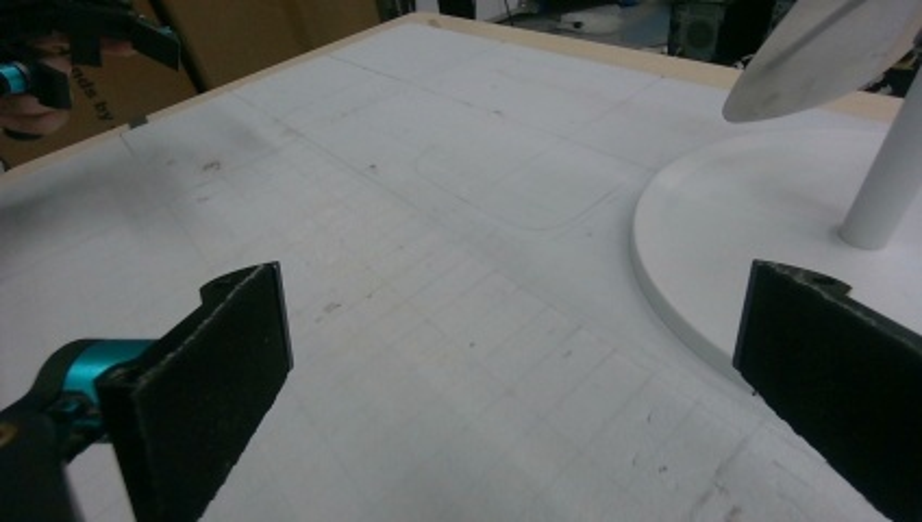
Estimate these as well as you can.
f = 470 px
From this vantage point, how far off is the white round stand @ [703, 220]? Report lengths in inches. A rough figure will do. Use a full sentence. Measured from the camera, the white round stand @ [703, 220] is 10 inches away.
